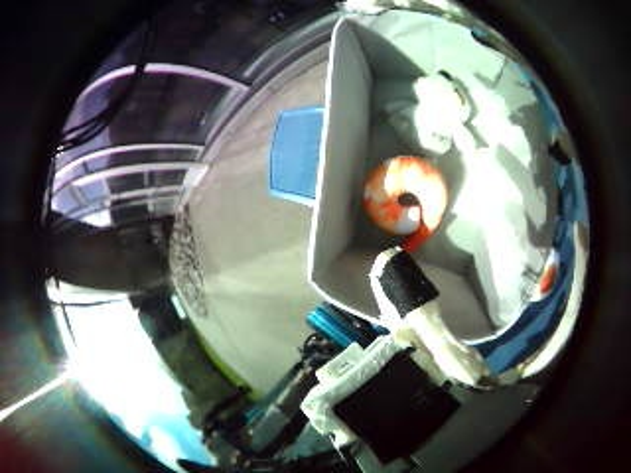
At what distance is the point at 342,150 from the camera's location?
144 mm

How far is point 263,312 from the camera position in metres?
2.069

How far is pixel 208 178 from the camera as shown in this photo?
6.951 feet

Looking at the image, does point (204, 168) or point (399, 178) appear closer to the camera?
point (399, 178)

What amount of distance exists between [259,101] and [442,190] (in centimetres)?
179.9

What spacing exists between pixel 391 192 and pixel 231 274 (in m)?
2.744

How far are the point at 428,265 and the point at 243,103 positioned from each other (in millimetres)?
1871

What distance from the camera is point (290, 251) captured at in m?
1.442

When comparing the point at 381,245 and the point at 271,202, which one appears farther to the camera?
the point at 271,202

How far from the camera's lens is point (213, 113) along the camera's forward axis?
1214mm

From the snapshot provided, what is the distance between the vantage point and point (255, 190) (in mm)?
1521

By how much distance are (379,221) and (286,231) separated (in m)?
1.251

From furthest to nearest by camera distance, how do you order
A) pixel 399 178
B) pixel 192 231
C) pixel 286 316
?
pixel 192 231, pixel 286 316, pixel 399 178

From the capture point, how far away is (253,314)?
228.4cm

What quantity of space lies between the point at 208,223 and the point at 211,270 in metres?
1.159

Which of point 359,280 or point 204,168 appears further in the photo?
point 204,168

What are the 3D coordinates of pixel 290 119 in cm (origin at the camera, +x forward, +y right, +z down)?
(63.0, -11.5, -56.9)

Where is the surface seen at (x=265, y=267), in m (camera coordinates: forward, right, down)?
(1.731, -0.586, 0.406)

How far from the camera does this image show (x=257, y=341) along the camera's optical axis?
8.559 ft

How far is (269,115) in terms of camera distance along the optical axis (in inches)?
47.47

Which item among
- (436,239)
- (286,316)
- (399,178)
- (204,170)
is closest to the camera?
(399,178)

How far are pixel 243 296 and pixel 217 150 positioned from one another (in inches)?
91.58

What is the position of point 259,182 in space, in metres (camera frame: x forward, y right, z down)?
(1.463, -0.568, -0.531)
